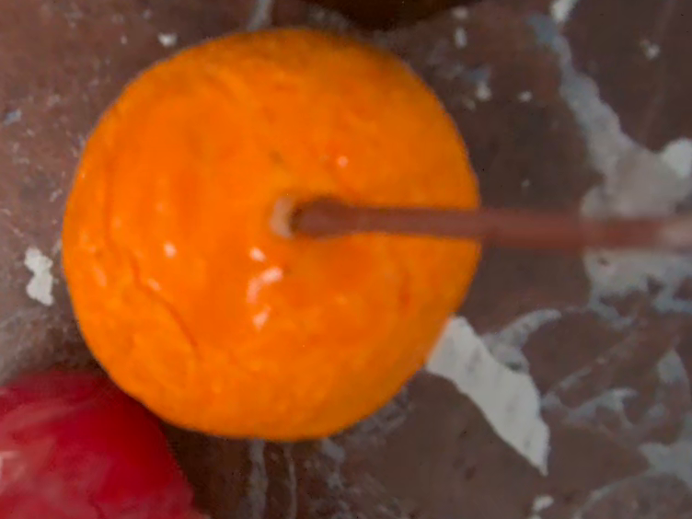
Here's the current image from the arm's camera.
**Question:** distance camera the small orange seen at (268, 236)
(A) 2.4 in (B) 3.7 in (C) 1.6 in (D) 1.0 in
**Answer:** A

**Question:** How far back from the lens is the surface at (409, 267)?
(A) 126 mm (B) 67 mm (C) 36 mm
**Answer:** B

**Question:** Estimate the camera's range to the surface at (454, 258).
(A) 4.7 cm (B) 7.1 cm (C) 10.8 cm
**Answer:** B

